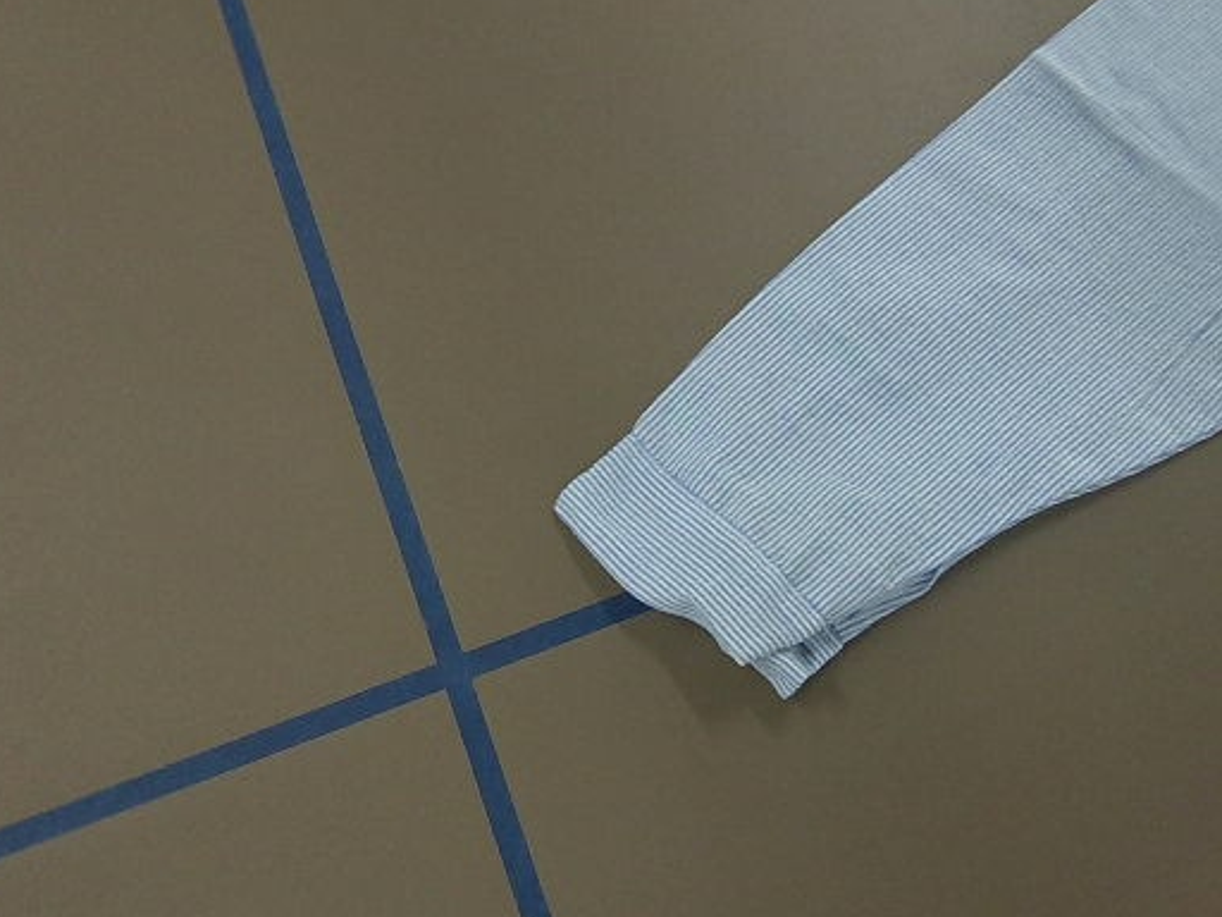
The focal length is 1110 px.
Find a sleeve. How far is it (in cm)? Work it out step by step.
Pixel: (1161, 235)
Edges: (931, 144), (1166, 458)
Apparent size = √((1166 - 931)² + (458 - 144)²) = 392 px
True size ≈ 16.0 cm
Distance from the camera = focal length · true size / apparent size = 1110 · 16.0 / 392 = 45.3 cm
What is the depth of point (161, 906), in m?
0.388
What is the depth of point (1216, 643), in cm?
41.2
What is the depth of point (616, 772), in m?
0.400
